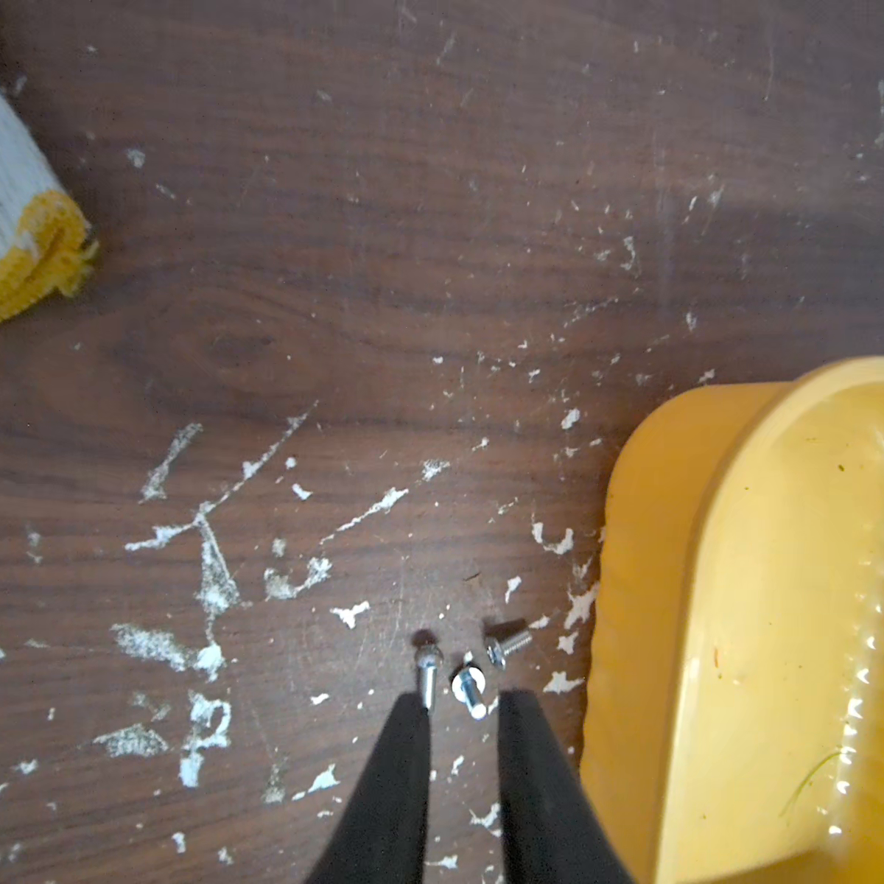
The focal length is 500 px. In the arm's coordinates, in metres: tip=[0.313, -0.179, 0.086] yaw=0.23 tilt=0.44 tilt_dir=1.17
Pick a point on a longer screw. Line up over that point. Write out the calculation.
Longer screw: at (429, 655)
Going straight down, the gripper lands at: (398, 570)
Gap right in the picture ~ 0.010 m
Gap up in the picture ~ -0.027 m
Picture right, in the arm's axes = (cos(yaw), sin(yaw)) = (cos(0.23), sin(0.23)) = (0.974, 0.228)
Picture up, in the arm's axes = (-sin(yaw), cos(yaw)) = (-0.228, 0.974)
Move = gap right * picture right + gap up * picture up = 0.010 * (0.974, 0.228) + (-0.027) * (-0.228, 0.974) = (0.016, -0.024) m
Goal = tip + move = (0.313, -0.179) + (0.016, -0.024) = (0.329, -0.203) m
Length of the move = sqrt(0.016**2 + (-0.024)**2) = 0.029 m
Lined up to begin with (within 0.02 m)? 0.029 >= 0.02, so no
